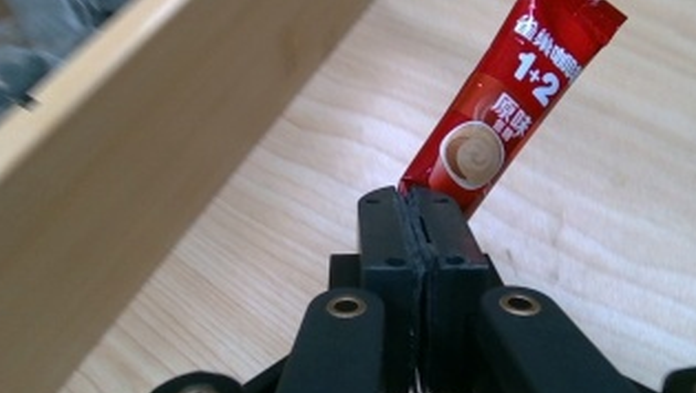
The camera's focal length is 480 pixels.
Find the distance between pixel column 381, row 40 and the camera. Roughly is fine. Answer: 216 mm
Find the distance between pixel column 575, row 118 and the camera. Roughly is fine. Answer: 189 mm
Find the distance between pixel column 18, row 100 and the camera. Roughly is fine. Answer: 128 mm
